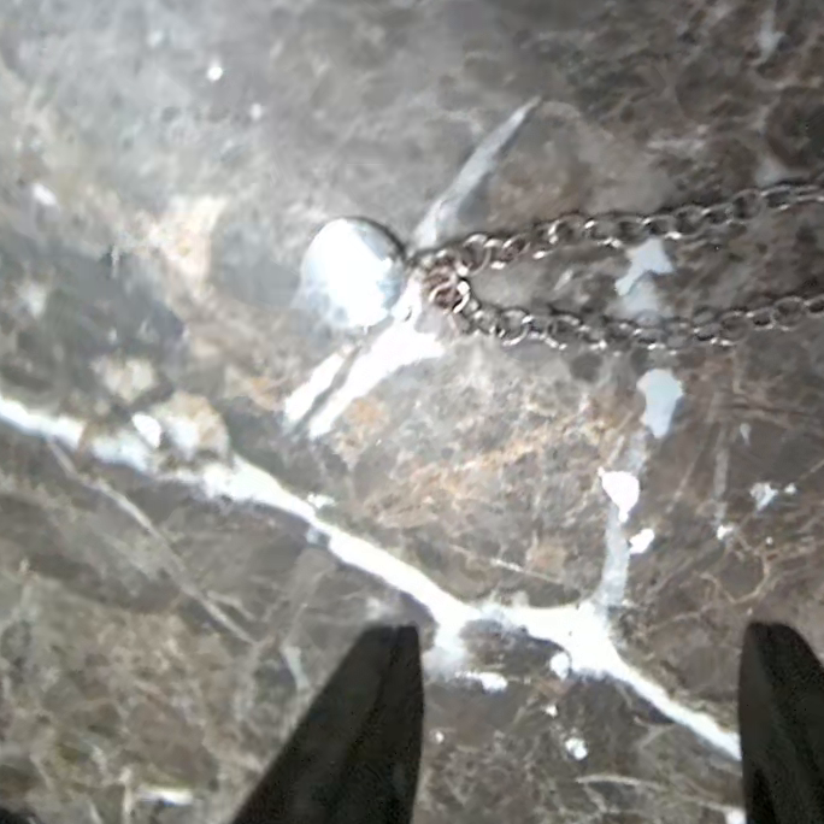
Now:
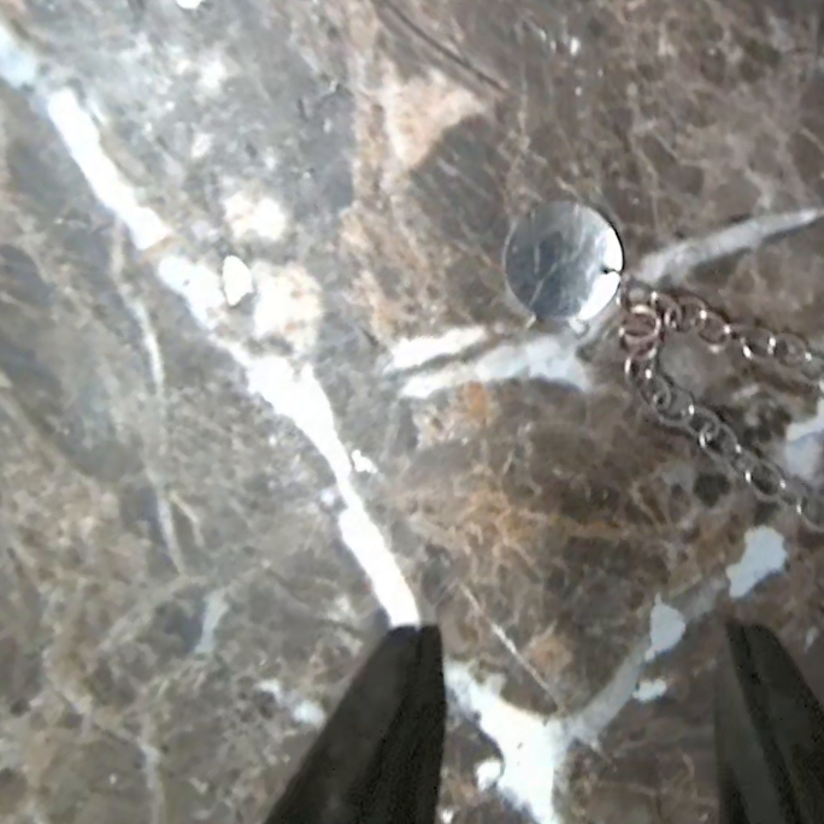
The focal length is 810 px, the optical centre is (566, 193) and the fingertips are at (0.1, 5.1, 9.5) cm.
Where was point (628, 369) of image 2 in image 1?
[460, 320]
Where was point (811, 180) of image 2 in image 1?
[501, 87]
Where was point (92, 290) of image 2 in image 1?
[66, 492]
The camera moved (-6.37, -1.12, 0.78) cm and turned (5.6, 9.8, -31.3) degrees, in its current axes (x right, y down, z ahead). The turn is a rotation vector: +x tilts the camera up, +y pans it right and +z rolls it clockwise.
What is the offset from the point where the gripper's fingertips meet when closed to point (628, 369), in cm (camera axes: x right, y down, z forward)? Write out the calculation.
Same point in image 1: (460, 320)
Lens distortion: small
Corrected for the turn = (460, 320) rotated by (-5.6, -9.8, 31.3) degrees = (242, 289)
Disparity in x = 242 - 628 = -386 px
Pixels from centre = 242 - 566 = -324 px
Depth = (focal length × move right - pixels from centre × move ahead) / disparity = (810 × (-6.37) - (-324) × 0.78) / (-386) = (-5159.7 - (-252.72)) / (-386) = -4906.98 / (-386) = 12.7 cm
Right of the camera ≈ 1.0 cm
Down from the camera ≈ 2.6 cm
From the fingertips = (right, down, depth) - fingertips = (1.0, 2.6, 12.7) - (0.1, 5.1, 9.5) = (0.9, -2.5, 3.2) cm
If I closed now, would that point be between the fingertips? no
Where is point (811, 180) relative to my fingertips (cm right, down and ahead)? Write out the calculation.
Same point in image 1: (501, 87)
Lens distortion: small
Corrected for the turn = (501, 87) rotated by (-5.6, -9.8, 31.3) degrees = (411, 106)
Disparity in x = 411 - 811 = -400 px
Pixels from centre = 411 - 566 = -155 px
Depth = (focal length × move right - pixels from centre × move ahead) / disparity = (810 × (-6.37) - (-155) × 0.78) / (-400) = (-5159.7 - (-120.9)) / (-400) = -5038.8 / (-400) = 12.6 cm
Right of the camera = (x - centre x) × depth / focal length = (811 - 566) × 12.6 / 810 = 3.8 cm
Down from the camera = (y - centre y) × depth / focal length = (180 - 193) × 12.6 / 810 = -0.2 cm
From the fingertips = (right, down, depth) - fingertips = (3.8, -0.2, 12.6) - (0.1, 5.1, 9.5) = (3.7, -5.3, 3.1) cm
If I closed now, would that point be between the fingertips? no
